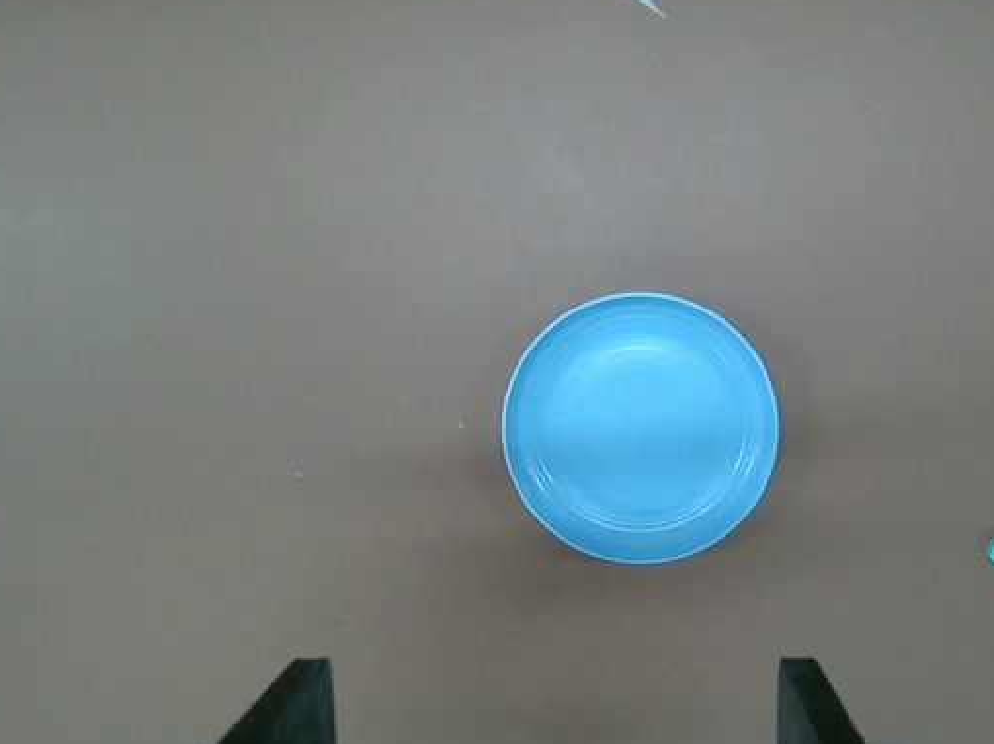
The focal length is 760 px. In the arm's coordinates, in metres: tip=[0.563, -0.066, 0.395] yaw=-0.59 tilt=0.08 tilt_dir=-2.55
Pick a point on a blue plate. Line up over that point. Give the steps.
Blue plate: pixel (641, 405)
Going straight down, the gripper lands at: (608, 387)
Error right in the picture ≈ 0.024 m
Error up in the picture ≈ -0.014 m
Picture right, in the arm's axes = (cos(yaw), sin(yaw)) = (cos(-0.59), sin(-0.59)) = (0.831, -0.556)
Picture up, in the arm's axes = (-sin(yaw), cos(yaw)) = (0.556, 0.831)
Move = error right * picture right + error up * picture up = 0.024 * (0.831, -0.556) + (-0.014) * (0.556, 0.831) = (0.012, -0.025) m
New position = tip + move = (0.563, -0.066) + (0.012, -0.025) = (0.575, -0.091) m
Length of the move = sqrt(0.012^2 + (-0.025)^2) = 0.028 m
Lined up before the move (within 0.02 m)? 0.028 >= 0.02, so no
